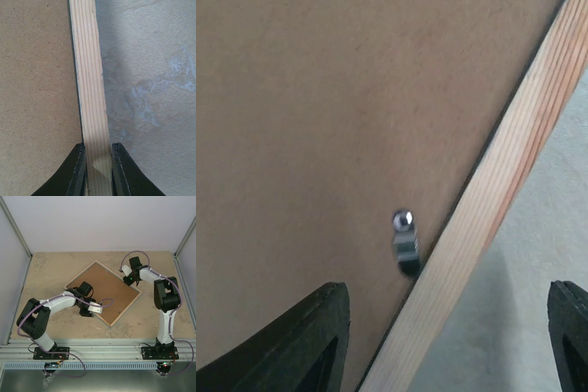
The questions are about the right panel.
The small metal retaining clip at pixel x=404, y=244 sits 3.7 cm from the gripper's fingertips.
